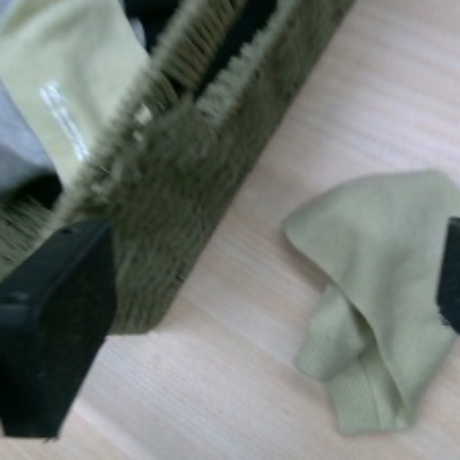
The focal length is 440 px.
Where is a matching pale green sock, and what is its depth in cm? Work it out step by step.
Pixel: (367, 231)
Endpoints: (377, 175), (402, 426)
Size in pixels = √((402 − 377)² + (426 − 175)²) = 252 px
Real size ≈ 11.6 cm
Distance = focal length × real size / size in pixels = 440 × 11.6 / 252 = 20.3 cm
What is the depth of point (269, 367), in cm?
21.5
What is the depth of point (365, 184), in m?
0.216
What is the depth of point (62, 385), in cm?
7.1
